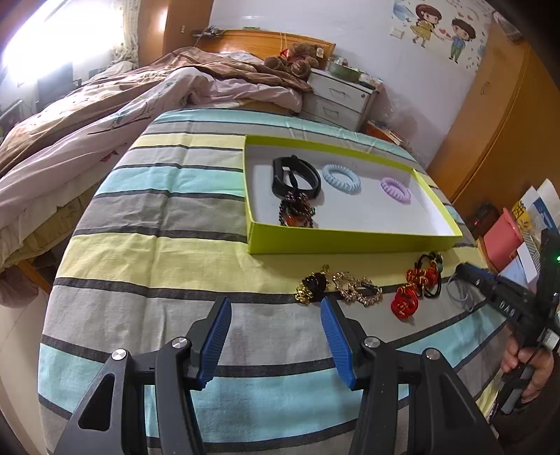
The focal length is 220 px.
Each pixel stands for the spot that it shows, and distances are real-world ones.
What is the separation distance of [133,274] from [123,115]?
53.0cm

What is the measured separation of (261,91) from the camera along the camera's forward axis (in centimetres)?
82.2

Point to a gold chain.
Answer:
(357, 289)

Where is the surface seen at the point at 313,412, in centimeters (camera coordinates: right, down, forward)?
(2.2, 10.3, 10.2)

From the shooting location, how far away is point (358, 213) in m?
0.226

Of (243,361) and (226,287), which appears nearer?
(243,361)

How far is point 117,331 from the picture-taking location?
0.337 ft

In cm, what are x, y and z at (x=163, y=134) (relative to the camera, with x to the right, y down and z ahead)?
(-17.3, -16.8, 26.3)

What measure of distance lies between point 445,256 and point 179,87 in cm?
78.3

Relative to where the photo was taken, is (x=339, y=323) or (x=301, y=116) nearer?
(x=339, y=323)

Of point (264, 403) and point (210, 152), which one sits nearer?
point (264, 403)

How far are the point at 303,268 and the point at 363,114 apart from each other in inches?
51.03

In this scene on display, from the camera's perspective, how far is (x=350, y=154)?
27.1cm

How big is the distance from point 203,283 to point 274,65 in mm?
1464

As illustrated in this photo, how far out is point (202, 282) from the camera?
0.143m

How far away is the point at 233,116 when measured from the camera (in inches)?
13.21

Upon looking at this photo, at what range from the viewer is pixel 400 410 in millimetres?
106

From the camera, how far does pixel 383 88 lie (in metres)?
1.129

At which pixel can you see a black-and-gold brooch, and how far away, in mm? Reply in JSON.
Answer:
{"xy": [312, 284], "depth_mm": 150}

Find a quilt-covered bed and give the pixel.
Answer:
[105, 105]
